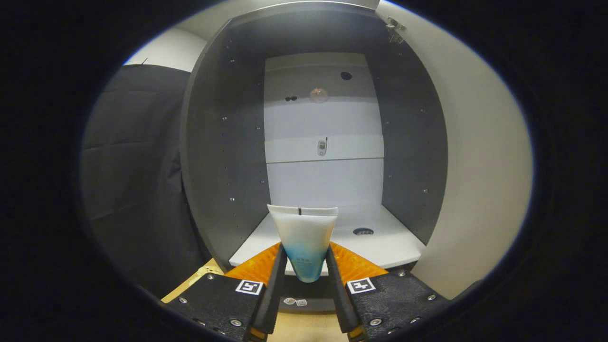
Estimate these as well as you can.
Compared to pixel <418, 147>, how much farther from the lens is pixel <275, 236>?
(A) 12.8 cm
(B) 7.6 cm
(B)

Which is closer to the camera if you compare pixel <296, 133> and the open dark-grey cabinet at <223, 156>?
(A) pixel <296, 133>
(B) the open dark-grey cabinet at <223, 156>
(B)

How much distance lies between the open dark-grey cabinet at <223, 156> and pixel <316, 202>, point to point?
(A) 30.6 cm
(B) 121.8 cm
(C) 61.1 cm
(A)

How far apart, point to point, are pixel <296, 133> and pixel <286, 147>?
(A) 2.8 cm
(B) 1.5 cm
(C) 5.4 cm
(C)

